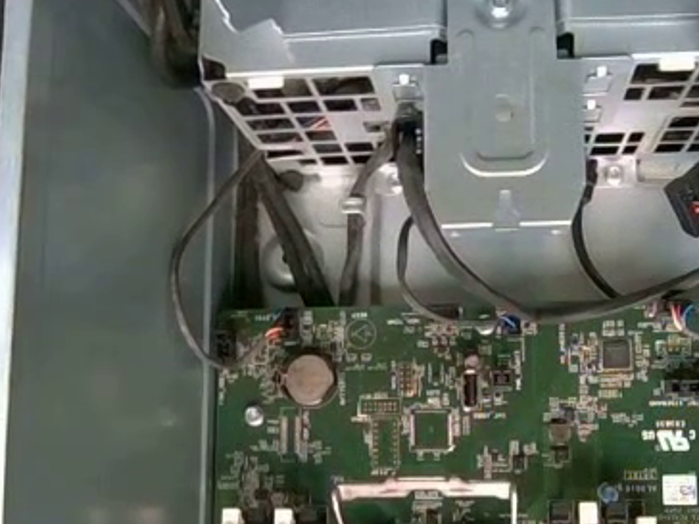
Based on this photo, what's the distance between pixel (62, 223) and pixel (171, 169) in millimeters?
81 millimeters
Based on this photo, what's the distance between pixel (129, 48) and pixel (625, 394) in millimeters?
217 millimeters
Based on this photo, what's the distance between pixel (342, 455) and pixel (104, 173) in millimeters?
139 millimeters
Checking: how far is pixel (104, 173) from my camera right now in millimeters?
The depth is 242 millimeters.
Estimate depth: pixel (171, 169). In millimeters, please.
294 millimeters or so.
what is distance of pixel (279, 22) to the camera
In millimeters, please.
About 255 millimeters.
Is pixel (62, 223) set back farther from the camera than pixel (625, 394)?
Nope
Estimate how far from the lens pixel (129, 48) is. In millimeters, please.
Its depth is about 264 millimeters.
